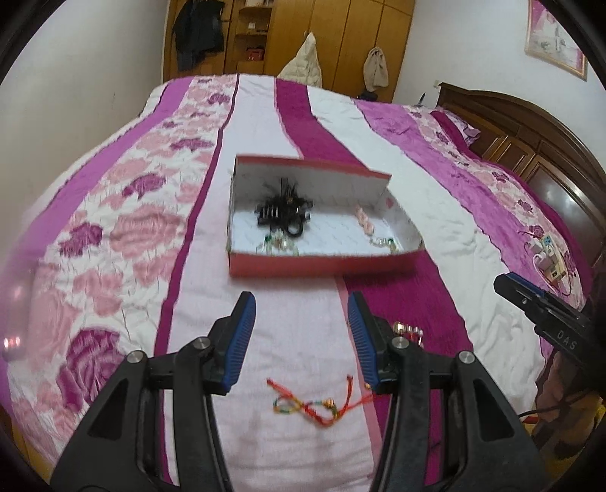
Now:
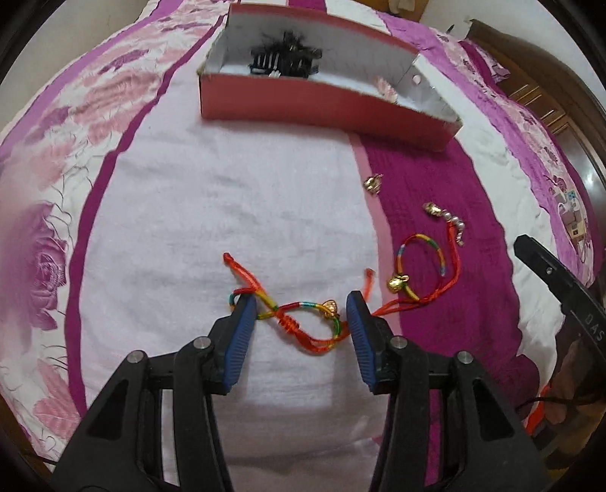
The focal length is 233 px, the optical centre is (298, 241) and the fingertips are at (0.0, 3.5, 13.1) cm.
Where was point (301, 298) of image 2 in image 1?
[313, 398]
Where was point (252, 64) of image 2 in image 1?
[258, 215]
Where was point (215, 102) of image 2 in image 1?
[240, 269]
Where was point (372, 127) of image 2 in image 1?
[354, 271]
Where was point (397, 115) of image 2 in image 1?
[372, 262]
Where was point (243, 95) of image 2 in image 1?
[260, 265]
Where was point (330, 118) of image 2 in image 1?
[322, 272]
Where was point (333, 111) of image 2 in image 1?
[324, 268]
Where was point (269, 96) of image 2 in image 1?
[279, 265]
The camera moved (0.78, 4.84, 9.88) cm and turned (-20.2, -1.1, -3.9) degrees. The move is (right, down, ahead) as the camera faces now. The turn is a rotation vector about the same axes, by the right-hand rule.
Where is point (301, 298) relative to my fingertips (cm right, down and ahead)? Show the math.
In image 1: (313, 398)
Lens distortion: too large to triangulate
Depth by eye ≈ 12.6 cm
Right of the camera = (x - centre x) · depth / focal length = (301 - 298) · 12.6 / 233 = 0.2 cm
Down from the camera = (y - centre y) · depth / focal length = (298 - 241) · 12.6 / 233 = 3.1 cm
From the fingertips = (right, down, depth) - fingertips = (0.2, 3.1, 12.6) - (0.0, 3.5, 13.1) = (0.2, -0.4, -0.5) cm
Between the fingers? yes
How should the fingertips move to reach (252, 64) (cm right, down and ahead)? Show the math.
In image 1: (258, 215)
Lens distortion: too large to triangulate
Depth by eye ≈ 21.1 cm
Right of the camera ≈ -5.4 cm
Down from the camera ≈ -20.7 cm
From the fingertips = (right, down, depth) - fingertips = (-5.4, -20.7, 21.1) - (0.0, 3.5, 13.1) = (-5.4, -24.2, 8.0) cm
Between the fingers? no
